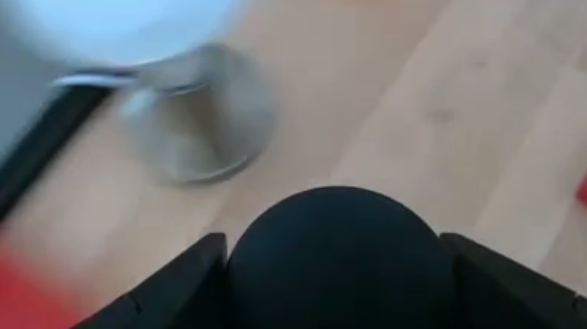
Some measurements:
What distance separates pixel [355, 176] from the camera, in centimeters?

Its depth is about 31.7 cm.

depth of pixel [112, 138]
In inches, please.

About 12.9 in.

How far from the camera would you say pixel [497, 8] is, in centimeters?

About 35.1 cm.

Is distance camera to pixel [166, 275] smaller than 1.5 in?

no

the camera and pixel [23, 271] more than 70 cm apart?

no

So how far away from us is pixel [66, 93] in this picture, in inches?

I'd say 12.5 in.

